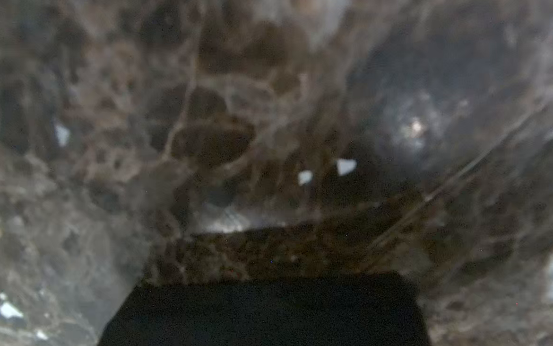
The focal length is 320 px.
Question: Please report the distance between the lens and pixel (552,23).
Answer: Approximately 5.0 cm.

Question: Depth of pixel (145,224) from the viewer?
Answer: Approximately 7.0 cm.

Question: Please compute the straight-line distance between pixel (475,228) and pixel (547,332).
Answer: Approximately 4.1 cm.

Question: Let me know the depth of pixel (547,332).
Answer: Approximately 7.7 cm.

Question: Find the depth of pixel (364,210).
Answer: Approximately 6.5 cm.

